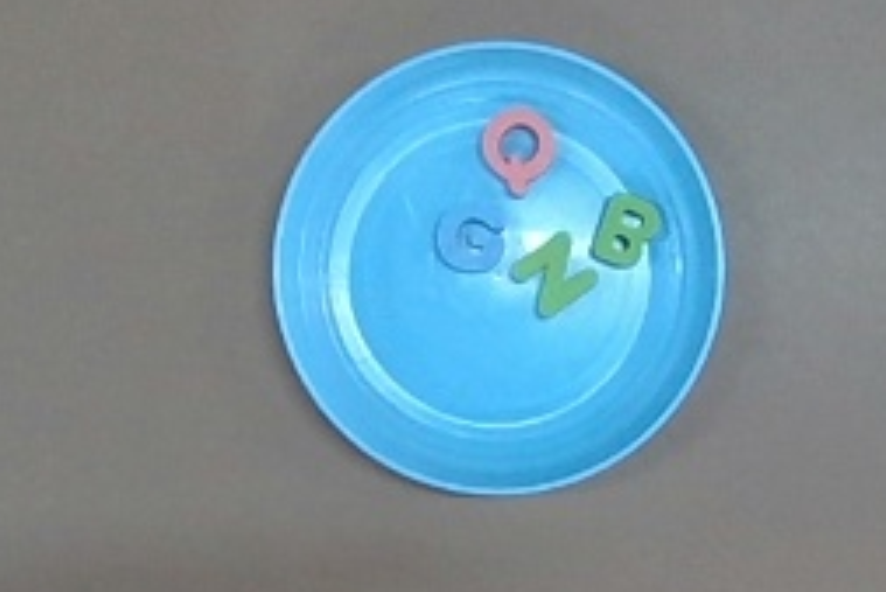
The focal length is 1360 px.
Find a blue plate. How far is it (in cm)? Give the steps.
Location: (362, 383)
Edge pixels: (271, 269), (726, 269)
Apparent size = 726 - 271 = 455 px
Real size ≈ 20.0 cm
Distance from the camera = focal length · real size / apparent size = 1360 · 20.0 / 455 = 59.8 cm
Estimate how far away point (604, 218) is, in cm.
60.8
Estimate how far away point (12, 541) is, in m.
0.64
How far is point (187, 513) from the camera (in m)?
0.63
